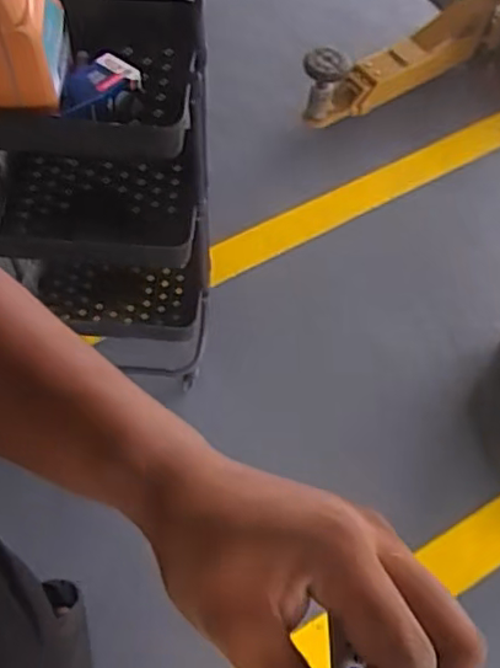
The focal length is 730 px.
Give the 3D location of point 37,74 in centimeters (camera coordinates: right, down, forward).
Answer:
(-29.7, -36.3, 98.9)

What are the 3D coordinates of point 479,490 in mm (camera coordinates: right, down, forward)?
(482, 327, 1562)

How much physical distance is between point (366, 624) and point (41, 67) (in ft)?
3.040

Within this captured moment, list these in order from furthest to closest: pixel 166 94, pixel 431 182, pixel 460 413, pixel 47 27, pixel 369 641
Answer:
pixel 431 182
pixel 460 413
pixel 166 94
pixel 47 27
pixel 369 641

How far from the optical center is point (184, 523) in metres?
0.288

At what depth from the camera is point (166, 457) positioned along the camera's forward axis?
31.3cm

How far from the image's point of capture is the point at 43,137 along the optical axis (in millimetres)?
1016

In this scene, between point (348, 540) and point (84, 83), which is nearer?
point (348, 540)

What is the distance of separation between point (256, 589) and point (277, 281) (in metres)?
1.508

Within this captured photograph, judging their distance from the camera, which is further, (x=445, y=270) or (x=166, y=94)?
(x=445, y=270)

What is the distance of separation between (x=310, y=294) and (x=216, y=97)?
0.613 meters

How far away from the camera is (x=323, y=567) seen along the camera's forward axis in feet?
0.840

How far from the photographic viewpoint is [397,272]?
1756 millimetres

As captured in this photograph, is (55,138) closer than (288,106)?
Yes

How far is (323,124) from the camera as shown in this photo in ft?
6.237

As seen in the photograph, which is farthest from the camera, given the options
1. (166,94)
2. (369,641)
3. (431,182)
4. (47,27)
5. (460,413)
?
(431,182)

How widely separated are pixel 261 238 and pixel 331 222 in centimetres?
17.9

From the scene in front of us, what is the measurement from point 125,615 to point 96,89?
2.770 ft

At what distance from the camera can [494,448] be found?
59.48 inches

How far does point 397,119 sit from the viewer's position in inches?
75.02

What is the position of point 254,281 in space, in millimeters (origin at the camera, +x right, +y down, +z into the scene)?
(12, -129, 1755)

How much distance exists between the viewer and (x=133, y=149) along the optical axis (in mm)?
1015

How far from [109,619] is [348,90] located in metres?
1.403
